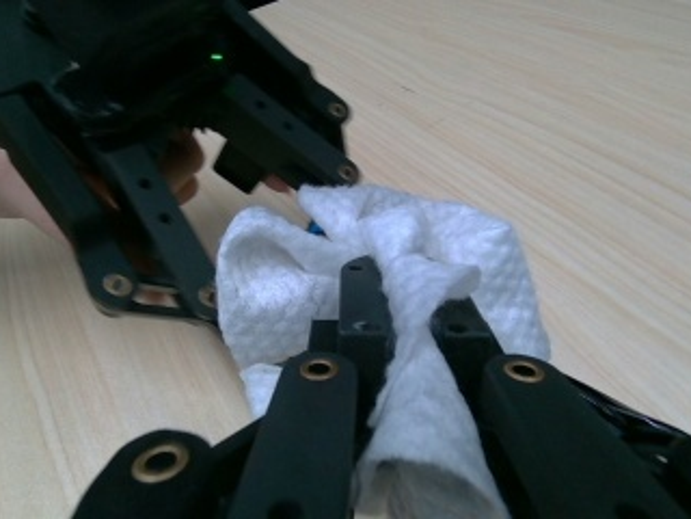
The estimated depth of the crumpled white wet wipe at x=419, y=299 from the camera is 87 mm.
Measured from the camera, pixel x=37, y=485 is 166 mm away.
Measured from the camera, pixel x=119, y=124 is 118 mm away.
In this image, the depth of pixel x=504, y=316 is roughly 101 mm.
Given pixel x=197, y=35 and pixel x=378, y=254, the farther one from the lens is pixel x=197, y=35.
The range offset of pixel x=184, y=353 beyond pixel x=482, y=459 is 132 mm.
